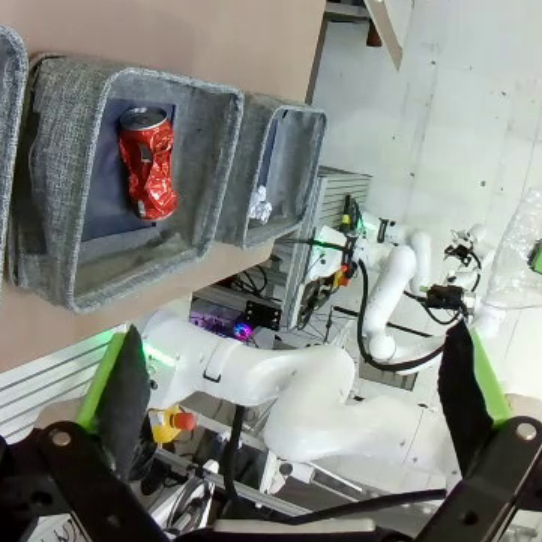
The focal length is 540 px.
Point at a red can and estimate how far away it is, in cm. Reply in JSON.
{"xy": [146, 137], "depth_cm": 55.4}
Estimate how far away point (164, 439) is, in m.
1.048
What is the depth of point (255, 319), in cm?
213.6
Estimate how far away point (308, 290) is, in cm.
218.9
